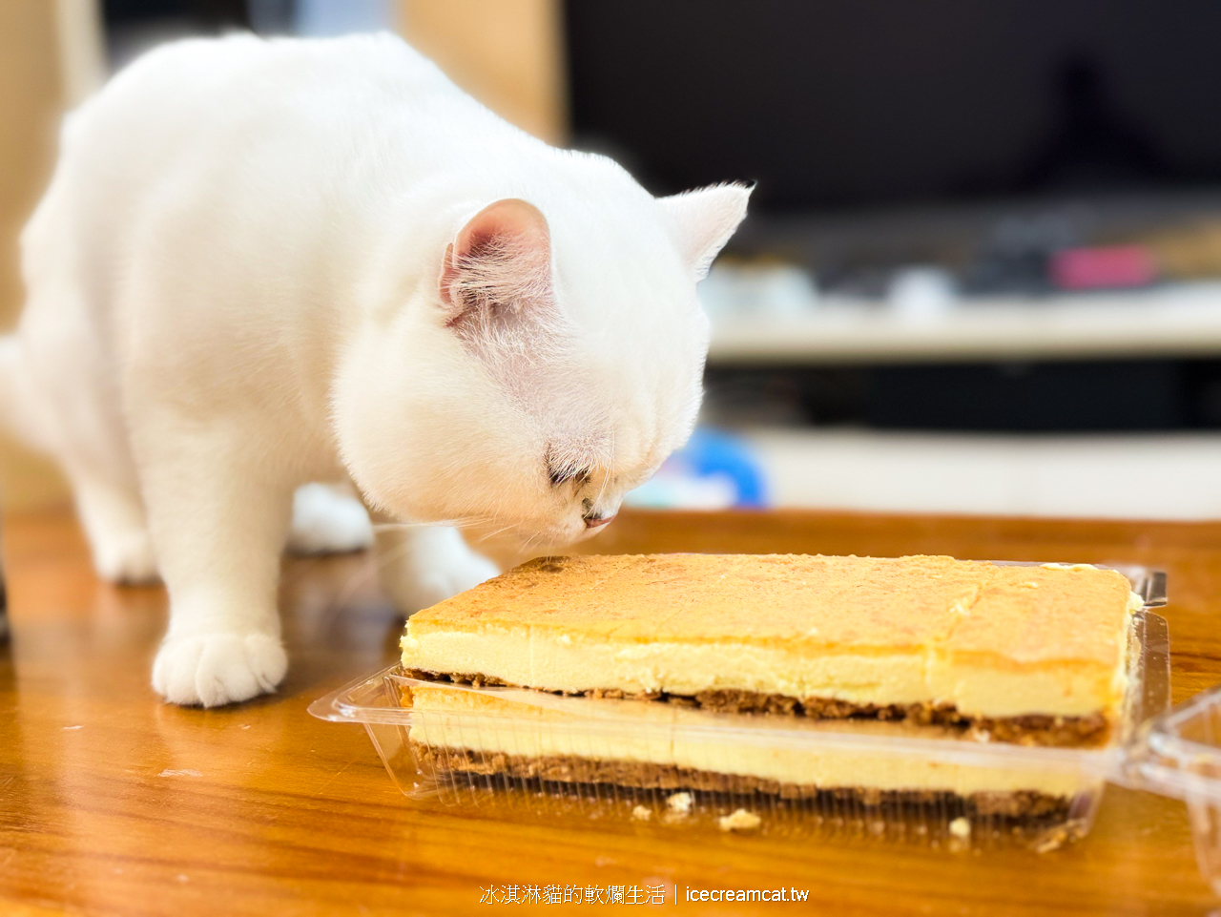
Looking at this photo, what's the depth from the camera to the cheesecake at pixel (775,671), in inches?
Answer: 15.6
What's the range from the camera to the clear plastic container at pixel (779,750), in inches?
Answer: 15.4
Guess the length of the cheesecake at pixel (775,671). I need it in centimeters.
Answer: 16.5
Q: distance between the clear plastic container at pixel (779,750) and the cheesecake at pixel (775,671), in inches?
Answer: 0.7
